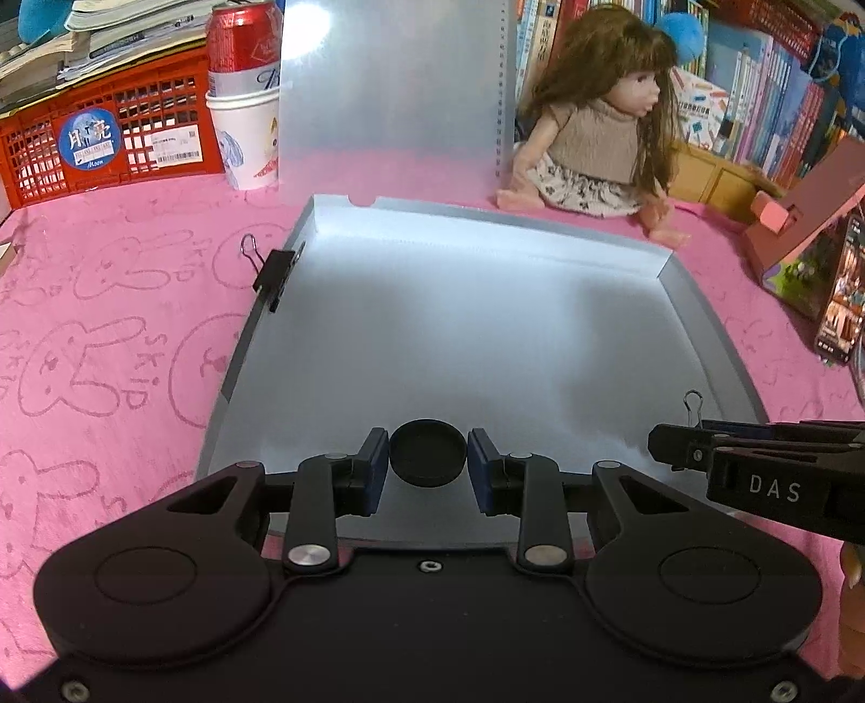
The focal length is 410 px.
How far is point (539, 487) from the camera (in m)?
0.08
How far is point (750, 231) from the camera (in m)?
0.40
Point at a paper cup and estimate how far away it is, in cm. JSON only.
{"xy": [246, 138], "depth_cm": 29.9}
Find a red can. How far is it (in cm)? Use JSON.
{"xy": [245, 42], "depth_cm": 22.9}
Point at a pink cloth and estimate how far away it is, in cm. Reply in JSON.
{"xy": [108, 346], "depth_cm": 19.8}
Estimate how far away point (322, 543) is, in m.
0.06
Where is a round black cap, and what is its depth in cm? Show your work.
Pixel: (427, 453)
Endpoints: (428, 419), (428, 488)
Apparent span = 488 - 419 = 69 px
True span ≈ 3.0 cm
Depth = focal length × true span / apparent span = 410 × 3.0 / 69 = 17.8 cm
